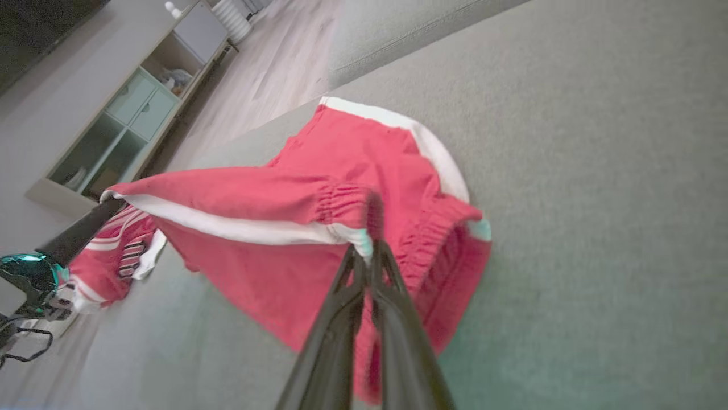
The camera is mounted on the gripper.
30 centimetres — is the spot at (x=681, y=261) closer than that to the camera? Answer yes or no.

Yes

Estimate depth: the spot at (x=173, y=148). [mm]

~2172 millimetres

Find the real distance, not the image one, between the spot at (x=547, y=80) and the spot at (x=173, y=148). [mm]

~2607 millimetres

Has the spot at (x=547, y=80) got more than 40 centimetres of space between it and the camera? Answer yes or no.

No

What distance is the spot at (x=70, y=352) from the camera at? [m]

~1.356 metres

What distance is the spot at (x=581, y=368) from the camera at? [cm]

~13.2 centimetres

